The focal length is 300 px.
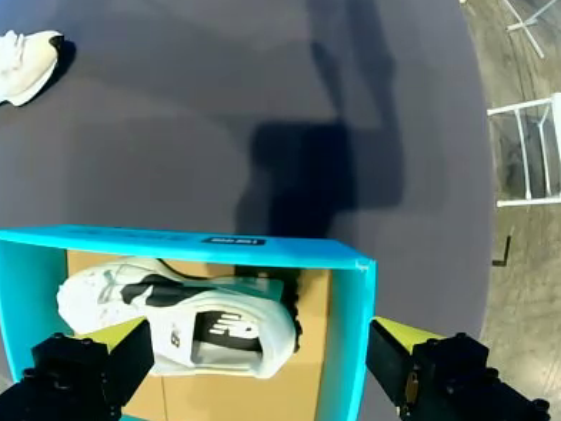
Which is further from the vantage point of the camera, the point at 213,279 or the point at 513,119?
the point at 513,119

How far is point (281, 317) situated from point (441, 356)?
0.214m

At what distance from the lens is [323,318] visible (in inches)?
13.59

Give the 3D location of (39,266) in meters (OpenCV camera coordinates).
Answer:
(-0.301, 0.072, 0.286)

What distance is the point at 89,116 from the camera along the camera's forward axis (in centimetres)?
34.9

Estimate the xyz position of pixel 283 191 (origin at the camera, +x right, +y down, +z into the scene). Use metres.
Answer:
(0.003, -0.021, 0.348)

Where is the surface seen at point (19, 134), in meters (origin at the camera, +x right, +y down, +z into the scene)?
(-0.431, -0.126, 0.350)

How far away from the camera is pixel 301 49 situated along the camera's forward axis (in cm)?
35.1

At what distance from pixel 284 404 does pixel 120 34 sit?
57.7 cm

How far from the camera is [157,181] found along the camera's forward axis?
348 millimetres

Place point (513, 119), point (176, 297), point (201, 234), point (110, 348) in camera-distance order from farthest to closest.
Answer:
point (513, 119) > point (201, 234) > point (176, 297) > point (110, 348)

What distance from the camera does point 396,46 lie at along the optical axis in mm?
351

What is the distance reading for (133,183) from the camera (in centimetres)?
34.8

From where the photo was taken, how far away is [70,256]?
34.4cm

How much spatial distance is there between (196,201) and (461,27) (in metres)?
0.483

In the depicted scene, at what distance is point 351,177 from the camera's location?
1.144ft

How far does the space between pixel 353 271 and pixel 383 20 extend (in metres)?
0.348

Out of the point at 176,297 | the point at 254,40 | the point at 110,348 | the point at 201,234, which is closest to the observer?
the point at 110,348

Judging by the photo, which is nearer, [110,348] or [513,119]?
[110,348]

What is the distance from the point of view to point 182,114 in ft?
1.146

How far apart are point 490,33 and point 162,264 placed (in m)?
1.837

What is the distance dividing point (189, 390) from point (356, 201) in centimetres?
32.7

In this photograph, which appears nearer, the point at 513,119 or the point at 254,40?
the point at 254,40
